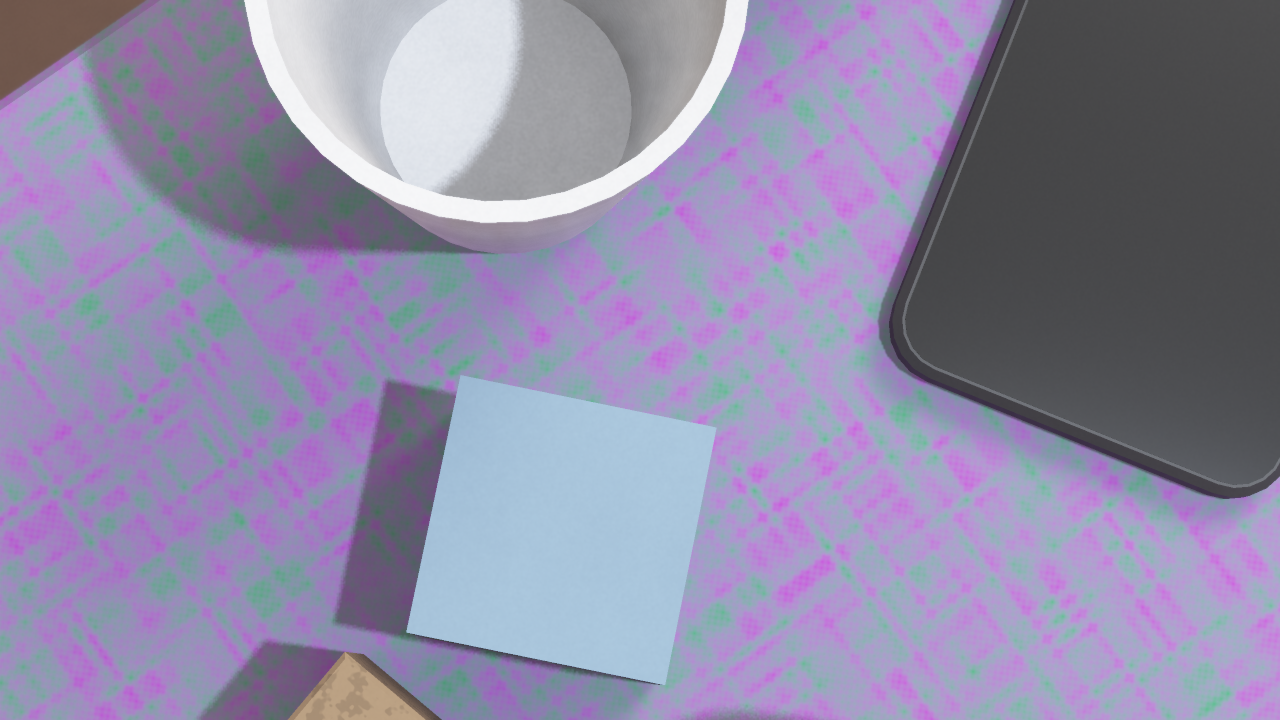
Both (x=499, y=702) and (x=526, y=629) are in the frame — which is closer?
(x=526, y=629)

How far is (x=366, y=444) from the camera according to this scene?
1.582 feet

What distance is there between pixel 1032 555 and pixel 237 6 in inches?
6.64

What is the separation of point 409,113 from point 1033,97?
0.355 ft

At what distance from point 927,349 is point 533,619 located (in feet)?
0.290

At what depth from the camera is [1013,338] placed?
0.480m

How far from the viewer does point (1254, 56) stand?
19.17 inches

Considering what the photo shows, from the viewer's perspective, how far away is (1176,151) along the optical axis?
485 millimetres

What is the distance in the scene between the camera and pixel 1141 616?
0.484 meters

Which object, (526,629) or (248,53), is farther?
(248,53)

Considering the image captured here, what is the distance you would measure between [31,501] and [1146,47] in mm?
208

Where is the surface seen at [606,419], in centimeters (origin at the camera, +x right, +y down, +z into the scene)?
(-0.5, 0.9, 44.3)

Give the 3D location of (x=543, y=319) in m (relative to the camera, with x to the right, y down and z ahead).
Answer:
(-0.017, -0.007, 0.486)

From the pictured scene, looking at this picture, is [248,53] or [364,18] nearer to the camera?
[364,18]

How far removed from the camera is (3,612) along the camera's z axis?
0.477 m

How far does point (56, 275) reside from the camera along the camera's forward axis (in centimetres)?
48.4

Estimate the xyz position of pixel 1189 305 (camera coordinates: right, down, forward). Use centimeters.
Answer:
(9.5, -0.9, 48.2)

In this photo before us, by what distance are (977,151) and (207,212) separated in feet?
0.439

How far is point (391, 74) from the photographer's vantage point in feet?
1.593

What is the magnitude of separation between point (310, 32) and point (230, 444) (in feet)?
0.294

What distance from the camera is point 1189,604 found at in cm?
48.4
